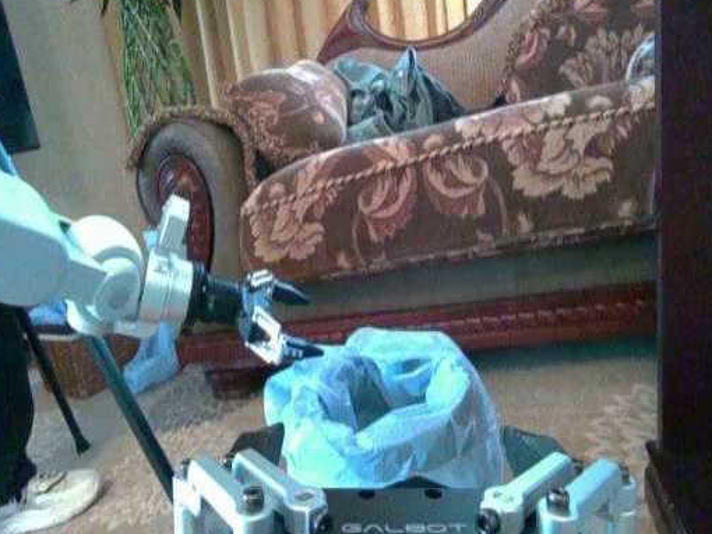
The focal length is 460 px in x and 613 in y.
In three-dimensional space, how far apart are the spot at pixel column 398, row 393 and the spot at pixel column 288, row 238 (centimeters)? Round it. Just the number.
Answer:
55
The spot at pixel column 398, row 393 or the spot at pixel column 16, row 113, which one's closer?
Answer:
spot at pixel column 398, row 393
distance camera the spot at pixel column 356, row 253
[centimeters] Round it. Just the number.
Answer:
103
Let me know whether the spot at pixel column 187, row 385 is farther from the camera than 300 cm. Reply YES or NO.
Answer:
NO
